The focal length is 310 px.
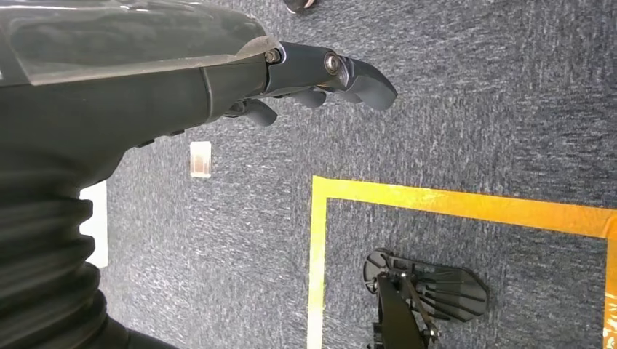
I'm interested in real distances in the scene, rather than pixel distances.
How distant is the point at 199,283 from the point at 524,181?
40.27 inches

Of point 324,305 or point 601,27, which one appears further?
point 324,305

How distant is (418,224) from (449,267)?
98 mm

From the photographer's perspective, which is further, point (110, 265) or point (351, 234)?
point (110, 265)

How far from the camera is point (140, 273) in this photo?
1.369 metres

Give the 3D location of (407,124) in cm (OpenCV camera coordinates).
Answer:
(20.2, -10.9, 64.9)

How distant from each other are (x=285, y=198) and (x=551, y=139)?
1.939ft

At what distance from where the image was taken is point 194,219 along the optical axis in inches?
43.92

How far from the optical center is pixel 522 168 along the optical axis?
0.527 metres

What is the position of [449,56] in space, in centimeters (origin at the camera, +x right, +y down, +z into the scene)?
(26.7, -23.3, 59.8)

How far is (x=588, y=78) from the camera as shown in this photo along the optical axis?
476 mm

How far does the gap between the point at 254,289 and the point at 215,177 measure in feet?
1.251

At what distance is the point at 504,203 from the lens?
541 mm

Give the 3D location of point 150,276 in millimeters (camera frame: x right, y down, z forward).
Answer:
(-674, 420, 1316)

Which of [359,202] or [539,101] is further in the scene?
[359,202]

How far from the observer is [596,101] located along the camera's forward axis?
1.542 feet

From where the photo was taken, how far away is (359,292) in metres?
0.723

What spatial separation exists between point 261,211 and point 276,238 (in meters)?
0.093

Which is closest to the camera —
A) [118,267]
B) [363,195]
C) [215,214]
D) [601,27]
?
[601,27]

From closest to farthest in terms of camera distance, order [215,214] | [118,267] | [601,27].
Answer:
[601,27] → [215,214] → [118,267]

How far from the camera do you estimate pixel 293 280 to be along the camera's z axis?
0.845 meters

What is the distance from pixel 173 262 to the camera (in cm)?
120.5

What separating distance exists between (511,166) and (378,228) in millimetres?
281
